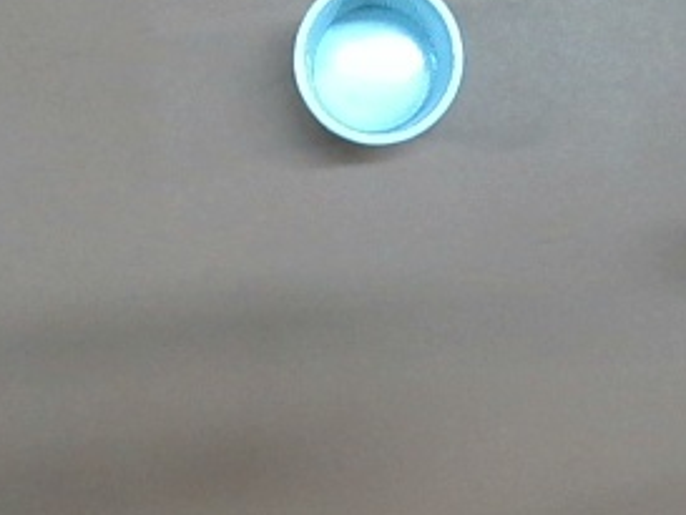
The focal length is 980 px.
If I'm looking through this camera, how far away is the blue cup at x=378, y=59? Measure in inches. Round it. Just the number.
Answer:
24
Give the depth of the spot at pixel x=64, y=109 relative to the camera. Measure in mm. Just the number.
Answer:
627
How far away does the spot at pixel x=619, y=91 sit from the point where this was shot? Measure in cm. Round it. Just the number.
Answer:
62
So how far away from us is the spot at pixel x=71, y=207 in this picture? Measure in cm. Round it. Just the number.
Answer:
63
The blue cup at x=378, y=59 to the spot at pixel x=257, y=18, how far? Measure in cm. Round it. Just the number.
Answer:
8
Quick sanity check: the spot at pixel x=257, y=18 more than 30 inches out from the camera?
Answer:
no
